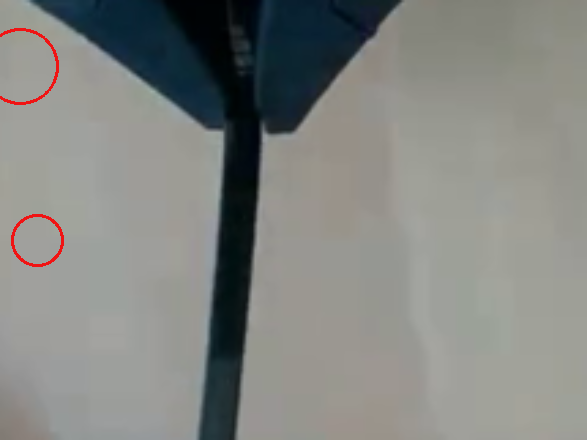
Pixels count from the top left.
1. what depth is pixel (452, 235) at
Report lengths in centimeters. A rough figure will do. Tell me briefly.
13 cm.
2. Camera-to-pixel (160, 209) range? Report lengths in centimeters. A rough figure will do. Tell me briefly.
It's roughly 13 cm from the lens.
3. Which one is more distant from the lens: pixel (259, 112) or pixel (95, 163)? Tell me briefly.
I'd go with pixel (95, 163).
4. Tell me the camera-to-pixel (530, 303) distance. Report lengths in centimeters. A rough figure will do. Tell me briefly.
Depth: 14 cm.
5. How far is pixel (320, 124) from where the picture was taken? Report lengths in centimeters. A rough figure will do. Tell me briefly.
Its depth is about 13 cm.
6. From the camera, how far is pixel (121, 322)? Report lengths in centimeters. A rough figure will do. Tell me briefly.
Roughly 14 cm from the viewpoint.
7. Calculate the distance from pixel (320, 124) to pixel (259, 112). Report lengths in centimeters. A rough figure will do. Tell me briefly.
The distance is about 3 cm.
